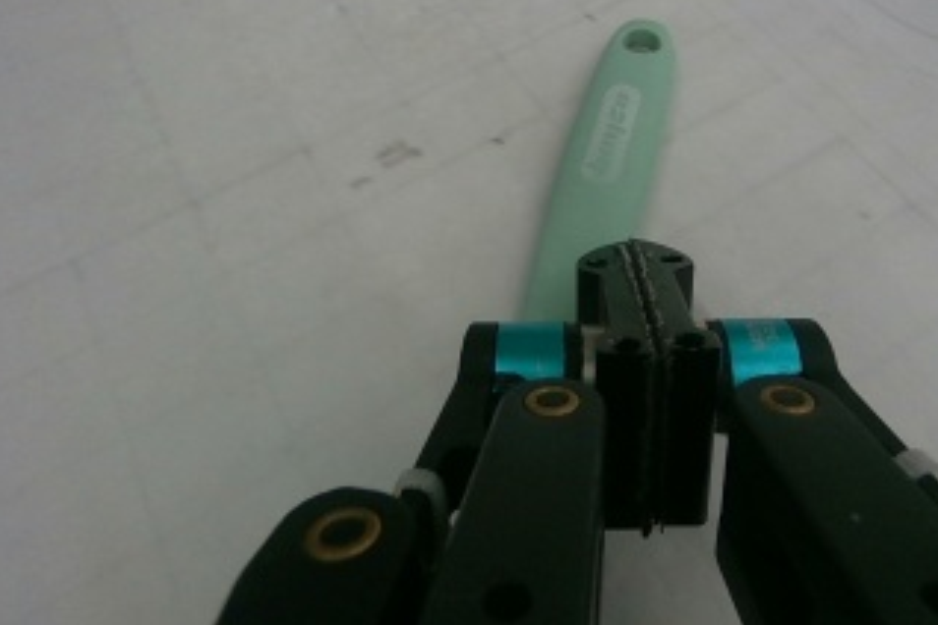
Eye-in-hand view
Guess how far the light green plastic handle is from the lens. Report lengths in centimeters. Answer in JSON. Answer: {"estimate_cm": 12.2}
